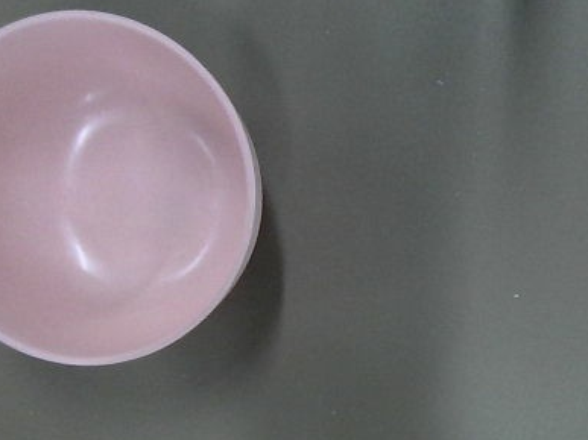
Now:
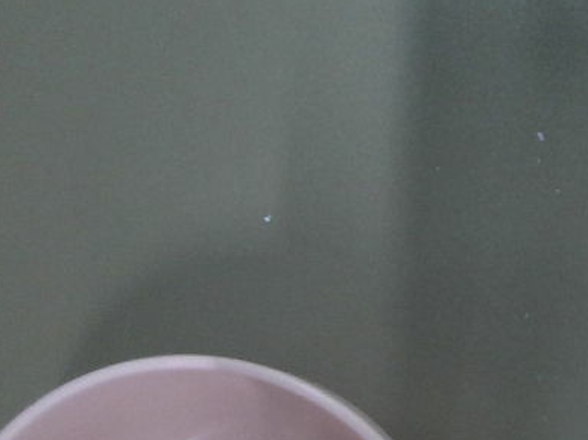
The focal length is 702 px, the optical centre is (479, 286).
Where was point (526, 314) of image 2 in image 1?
[326, 29]
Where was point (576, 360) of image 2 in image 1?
[361, 61]
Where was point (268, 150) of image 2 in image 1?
out of view
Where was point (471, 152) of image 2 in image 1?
out of view
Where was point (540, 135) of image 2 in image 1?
out of view
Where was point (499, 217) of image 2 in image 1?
out of view
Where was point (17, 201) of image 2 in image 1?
out of view
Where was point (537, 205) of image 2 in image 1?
out of view
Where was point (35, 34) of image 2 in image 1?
out of view
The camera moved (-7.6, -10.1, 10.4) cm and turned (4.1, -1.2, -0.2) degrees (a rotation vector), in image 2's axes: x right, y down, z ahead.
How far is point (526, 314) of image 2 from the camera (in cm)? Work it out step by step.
Match in image 1: (326, 29)
Lens distortion: small
Without the rotation = (326, 29) rotated by (-4.1, 1.2, 0.2) degrees = (345, 85)
Disparity in y = 85 − 314 = -229 px
Pixels from centre = 85 − 286 = -201 px
Depth = (focal length × move down − pixels from centre × move ahead) / disparity = (702 × (-10.1) − (-201) × 10.4) / (-229) = (-7090.2 − (-2090.4)) / (-229) = -4999.8 / (-229) = 21.8 cm
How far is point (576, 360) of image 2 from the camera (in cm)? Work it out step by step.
Match in image 1: (361, 61)
Lens distortion: small
Without the rotation = (361, 61) rotated by (-4.1, 1.2, 0.2) degrees = (379, 116)
Disparity in y = 116 − 360 = -244 px
Pixels from centre = 116 − 286 = -170 px
Depth = (focal length × move down − pixels from centre × move ahead) / disparity = (702 × (-10.1) − (-170) × 10.4) / (-244) = (-7090.2 − (-1768)) / (-244) = -5322.2 / (-244) = 21.8 cm
